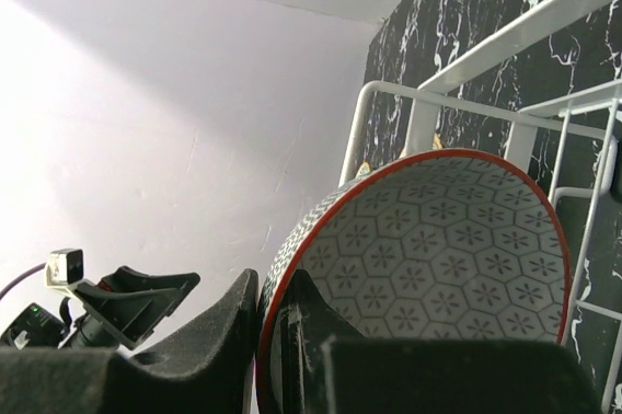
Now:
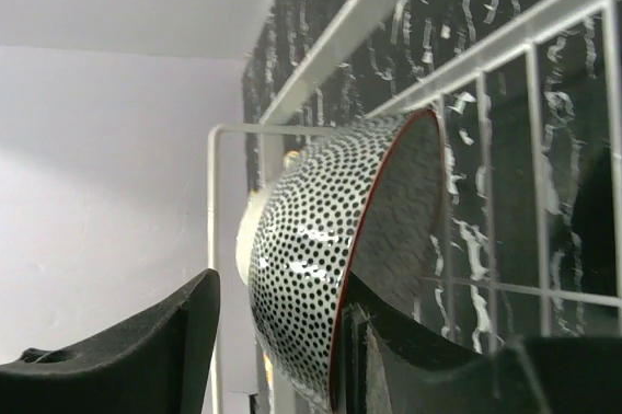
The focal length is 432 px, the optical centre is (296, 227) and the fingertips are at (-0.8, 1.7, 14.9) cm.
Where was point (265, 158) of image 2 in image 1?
[413, 126]
